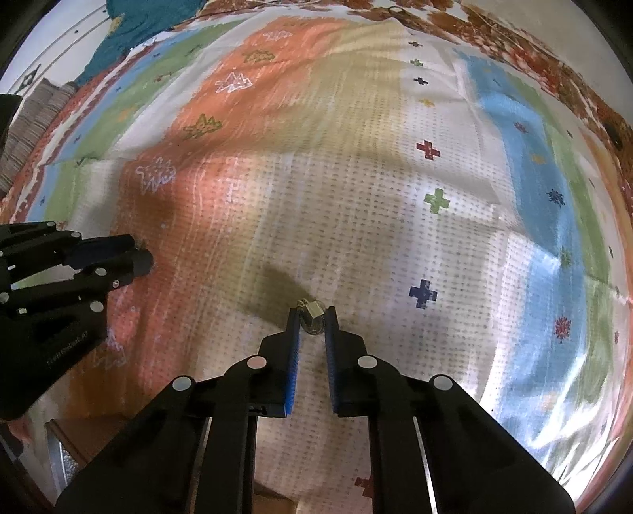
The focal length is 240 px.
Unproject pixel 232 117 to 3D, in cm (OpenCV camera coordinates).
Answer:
(-7.2, -12.1, 17.4)

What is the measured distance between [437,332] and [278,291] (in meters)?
0.090

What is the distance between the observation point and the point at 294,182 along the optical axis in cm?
14.1

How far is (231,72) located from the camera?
0.198 m

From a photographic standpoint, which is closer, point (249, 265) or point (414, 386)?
point (414, 386)

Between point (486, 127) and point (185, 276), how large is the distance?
286 mm

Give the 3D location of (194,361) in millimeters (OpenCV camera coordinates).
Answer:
(-70, 59, 118)

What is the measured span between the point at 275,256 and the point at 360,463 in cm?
12.8

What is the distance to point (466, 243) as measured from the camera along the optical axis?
12.5cm

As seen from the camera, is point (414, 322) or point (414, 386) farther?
point (414, 322)

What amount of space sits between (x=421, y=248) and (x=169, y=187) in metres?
0.168

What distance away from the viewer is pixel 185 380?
0.211 feet

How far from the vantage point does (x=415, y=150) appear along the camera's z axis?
15.4cm

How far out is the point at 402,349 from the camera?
0.116 metres

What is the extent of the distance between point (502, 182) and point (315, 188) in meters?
0.153

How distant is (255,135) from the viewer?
0.160m

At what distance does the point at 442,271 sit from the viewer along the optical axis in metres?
0.126

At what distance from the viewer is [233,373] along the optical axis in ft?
0.234

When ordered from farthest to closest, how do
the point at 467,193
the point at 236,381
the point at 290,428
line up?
the point at 467,193
the point at 290,428
the point at 236,381

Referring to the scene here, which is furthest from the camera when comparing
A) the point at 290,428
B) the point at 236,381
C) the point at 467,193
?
the point at 467,193

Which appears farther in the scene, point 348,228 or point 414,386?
point 348,228

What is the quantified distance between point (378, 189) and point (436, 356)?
100 millimetres

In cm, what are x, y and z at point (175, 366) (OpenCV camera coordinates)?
(-8.4, 6.4, 11.7)
